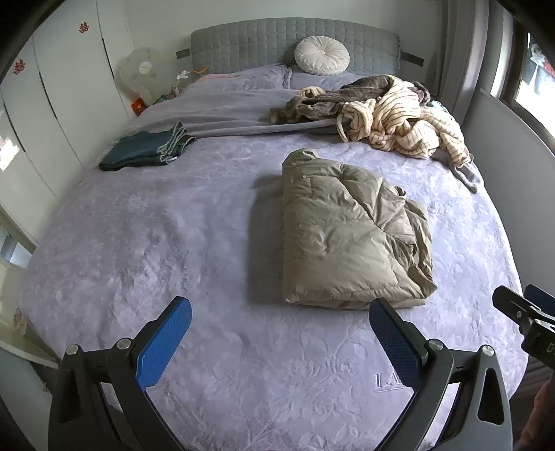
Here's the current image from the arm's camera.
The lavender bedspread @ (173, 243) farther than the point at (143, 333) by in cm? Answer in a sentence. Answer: My estimate is 39.1 cm.
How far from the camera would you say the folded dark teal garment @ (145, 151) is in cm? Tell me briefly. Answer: About 62.8 cm.
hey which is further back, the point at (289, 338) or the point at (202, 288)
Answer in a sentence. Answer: I'd go with the point at (202, 288).
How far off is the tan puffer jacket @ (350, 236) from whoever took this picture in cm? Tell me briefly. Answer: 34.4 cm, roughly.
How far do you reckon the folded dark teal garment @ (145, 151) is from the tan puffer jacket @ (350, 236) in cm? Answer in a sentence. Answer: That's roughly 72.2 cm.
